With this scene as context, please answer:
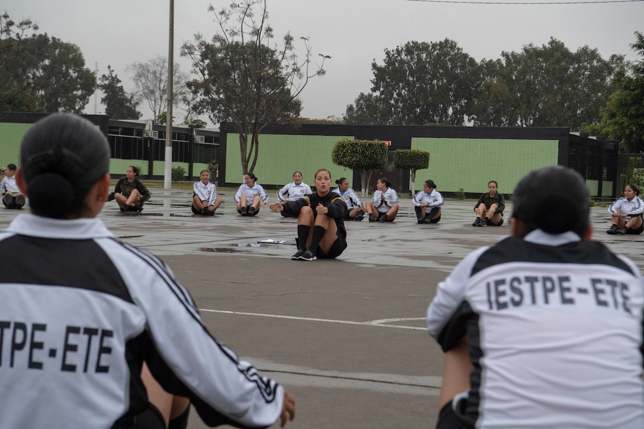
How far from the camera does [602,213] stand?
33.4m

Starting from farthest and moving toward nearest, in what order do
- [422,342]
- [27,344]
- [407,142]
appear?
1. [407,142]
2. [422,342]
3. [27,344]

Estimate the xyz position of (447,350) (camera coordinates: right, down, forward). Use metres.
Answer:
(0.45, 0.48, 2.84)

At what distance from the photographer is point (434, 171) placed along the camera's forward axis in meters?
51.2

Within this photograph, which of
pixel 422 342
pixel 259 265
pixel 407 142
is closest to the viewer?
pixel 422 342

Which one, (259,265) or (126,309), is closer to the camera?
(126,309)

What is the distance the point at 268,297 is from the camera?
7996 millimetres

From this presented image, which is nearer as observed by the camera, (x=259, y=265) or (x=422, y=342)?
(x=422, y=342)

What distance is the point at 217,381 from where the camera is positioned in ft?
7.41

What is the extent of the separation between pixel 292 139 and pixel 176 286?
172ft

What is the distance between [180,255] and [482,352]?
9513 mm

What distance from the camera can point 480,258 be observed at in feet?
8.38

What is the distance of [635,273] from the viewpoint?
2.56 metres

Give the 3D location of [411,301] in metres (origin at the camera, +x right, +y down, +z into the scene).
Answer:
(0.90, 0.88, 8.02)

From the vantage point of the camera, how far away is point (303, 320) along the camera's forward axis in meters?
6.81

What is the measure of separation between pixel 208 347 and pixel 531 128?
48808mm

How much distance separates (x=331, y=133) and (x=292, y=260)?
139 feet

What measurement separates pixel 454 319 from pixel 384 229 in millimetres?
17206

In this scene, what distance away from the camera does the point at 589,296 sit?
2361 millimetres

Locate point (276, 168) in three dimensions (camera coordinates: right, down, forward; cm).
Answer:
(-311, -318, 5475)

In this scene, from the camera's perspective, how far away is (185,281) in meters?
8.96

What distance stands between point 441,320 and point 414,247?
11800mm
